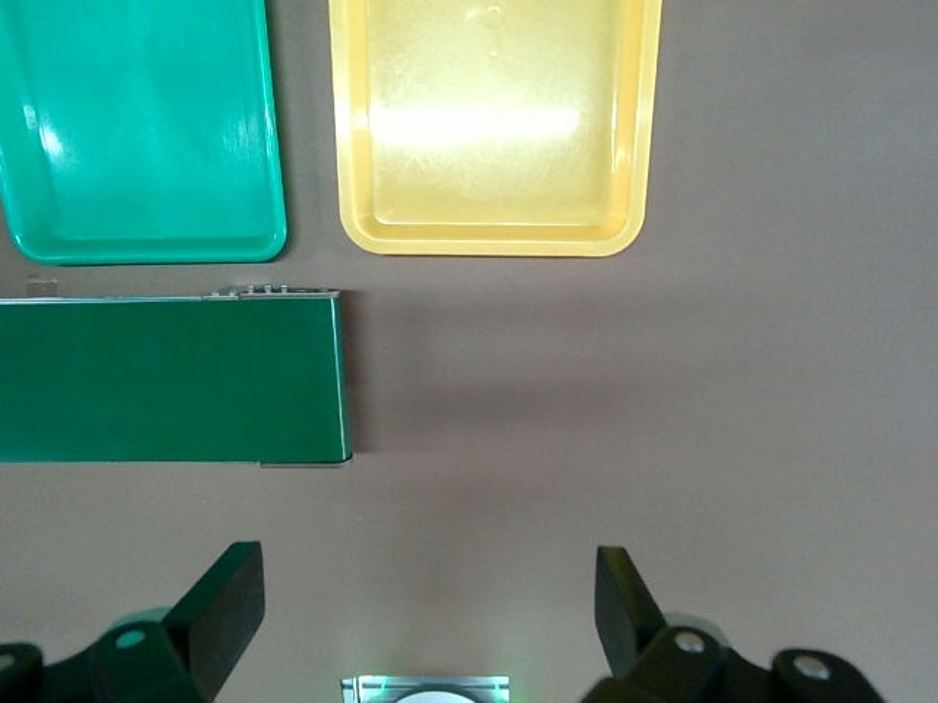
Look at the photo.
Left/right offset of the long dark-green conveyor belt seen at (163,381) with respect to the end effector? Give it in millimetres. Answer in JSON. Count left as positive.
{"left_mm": 259}
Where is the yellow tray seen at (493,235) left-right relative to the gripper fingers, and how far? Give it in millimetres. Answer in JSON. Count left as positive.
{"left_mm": -33}
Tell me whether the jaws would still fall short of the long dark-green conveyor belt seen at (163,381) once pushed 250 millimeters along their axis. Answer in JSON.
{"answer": true}
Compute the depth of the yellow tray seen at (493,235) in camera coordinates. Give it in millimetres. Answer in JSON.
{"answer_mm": 512}
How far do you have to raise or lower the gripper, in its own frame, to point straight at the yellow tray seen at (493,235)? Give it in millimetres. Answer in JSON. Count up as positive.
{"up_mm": 126}
